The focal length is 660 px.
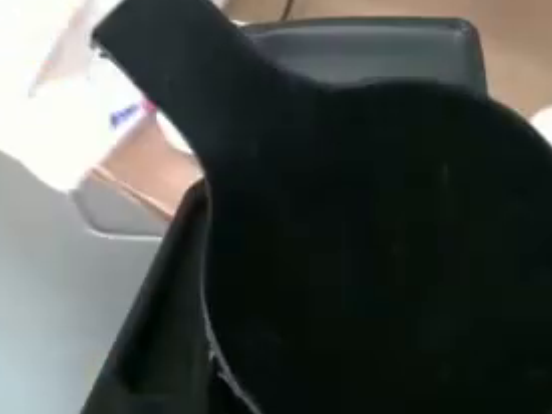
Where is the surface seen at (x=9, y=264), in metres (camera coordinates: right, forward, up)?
(-0.625, 1.525, -0.134)

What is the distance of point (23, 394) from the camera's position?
1392 mm

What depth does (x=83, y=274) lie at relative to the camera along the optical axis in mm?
1462

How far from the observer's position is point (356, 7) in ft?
2.112

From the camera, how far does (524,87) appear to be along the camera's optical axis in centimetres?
56.4

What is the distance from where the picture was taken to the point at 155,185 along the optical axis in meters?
0.615

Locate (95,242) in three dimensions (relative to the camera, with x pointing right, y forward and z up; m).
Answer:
(-0.411, 1.487, -0.081)

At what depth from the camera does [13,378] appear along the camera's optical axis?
1.411 metres

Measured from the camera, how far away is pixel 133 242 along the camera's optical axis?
146.3cm

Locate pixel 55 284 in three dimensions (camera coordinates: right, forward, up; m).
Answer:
(-0.499, 1.472, -0.175)

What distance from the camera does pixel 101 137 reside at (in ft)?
2.059

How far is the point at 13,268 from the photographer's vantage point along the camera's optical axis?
151.8cm
